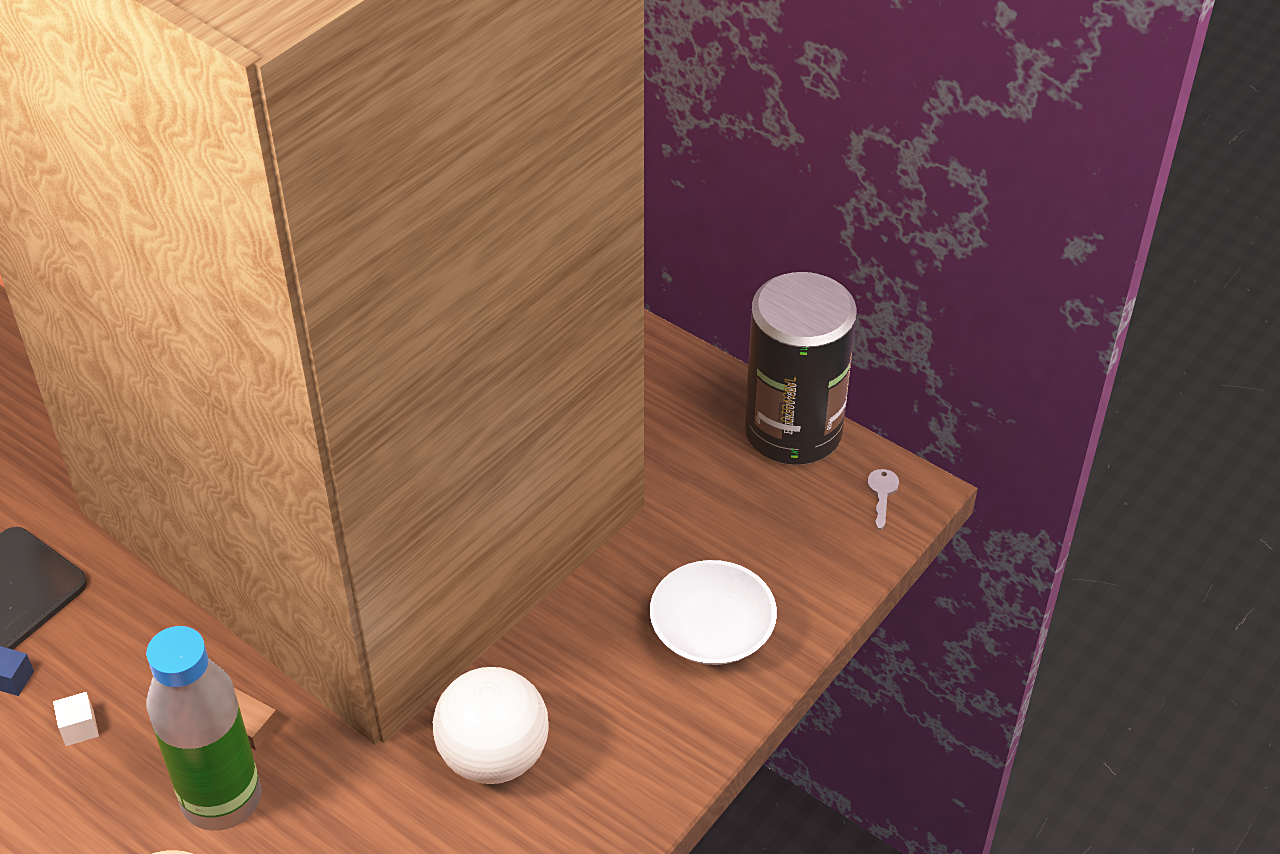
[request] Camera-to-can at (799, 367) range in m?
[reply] 1.23
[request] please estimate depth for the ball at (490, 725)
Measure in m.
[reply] 1.10
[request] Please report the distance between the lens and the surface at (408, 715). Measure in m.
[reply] 1.17
